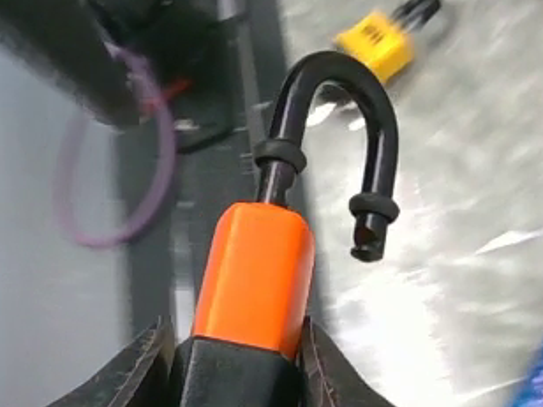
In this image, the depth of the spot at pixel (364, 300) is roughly 0.435 meters.
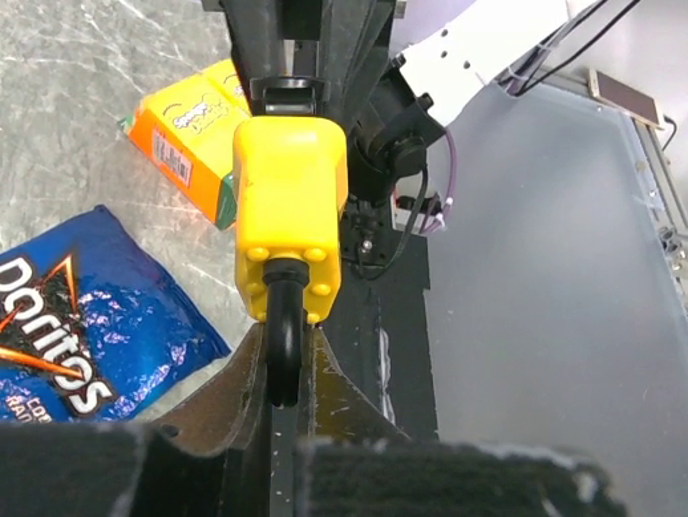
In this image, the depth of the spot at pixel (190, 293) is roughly 0.456 meters.
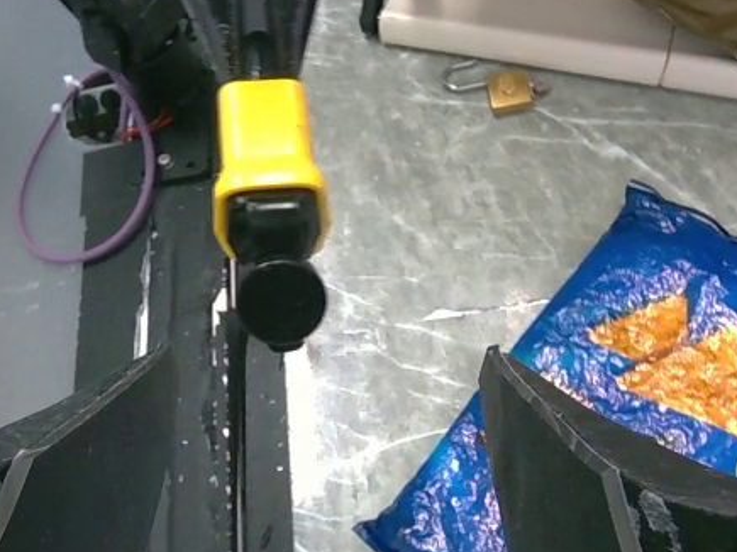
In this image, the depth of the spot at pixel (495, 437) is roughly 0.136 meters.
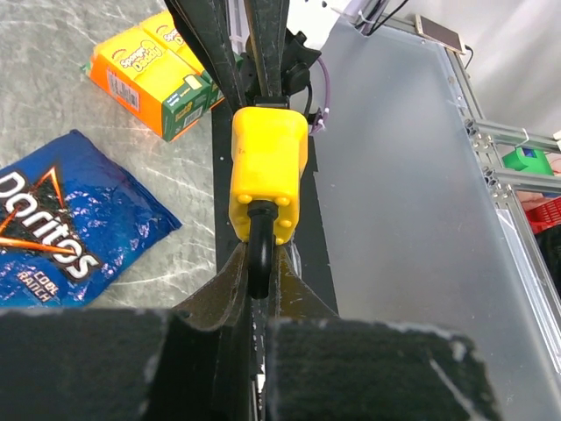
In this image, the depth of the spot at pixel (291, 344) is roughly 0.034 meters.
